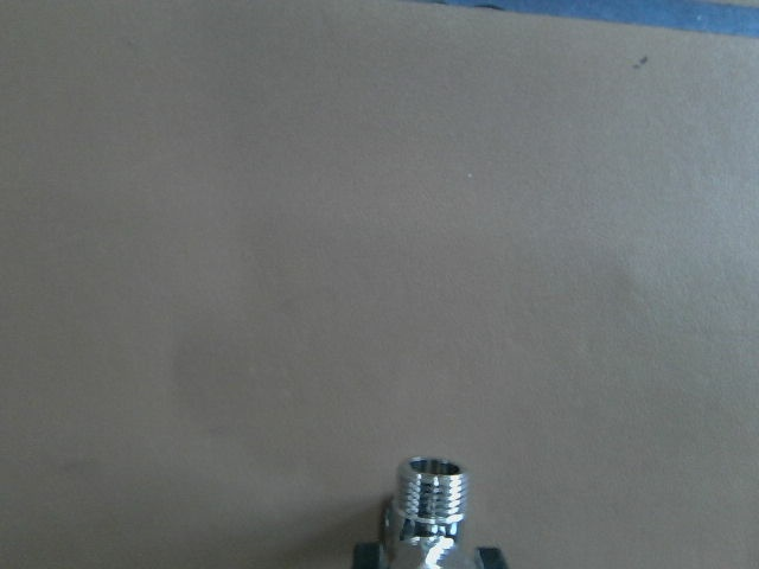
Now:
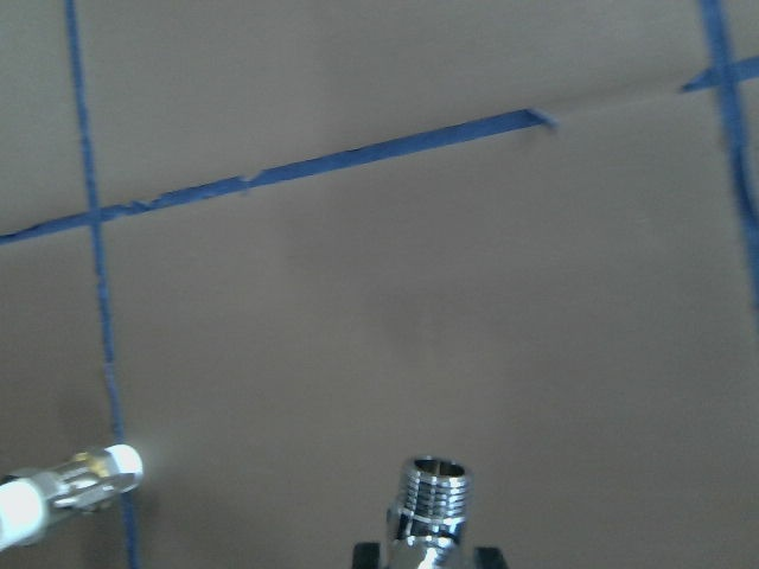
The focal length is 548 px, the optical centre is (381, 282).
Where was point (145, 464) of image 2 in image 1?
out of view
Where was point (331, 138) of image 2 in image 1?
out of view
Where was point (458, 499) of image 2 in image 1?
moved
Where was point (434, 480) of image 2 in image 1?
moved
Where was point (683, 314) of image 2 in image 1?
out of view
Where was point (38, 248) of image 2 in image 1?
out of view
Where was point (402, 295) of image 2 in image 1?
out of view
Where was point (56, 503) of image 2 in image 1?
out of view
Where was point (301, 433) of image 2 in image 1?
out of view
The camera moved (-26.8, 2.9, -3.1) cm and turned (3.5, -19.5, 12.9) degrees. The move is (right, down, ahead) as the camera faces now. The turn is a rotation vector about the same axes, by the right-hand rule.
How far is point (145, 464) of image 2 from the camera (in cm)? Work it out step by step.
Match in image 1: out of view, so can't triangulate
Depth ≈ 37.4 cm
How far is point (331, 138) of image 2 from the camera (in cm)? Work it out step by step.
Match in image 1: out of view, so can't triangulate
Depth ≈ 33.0 cm
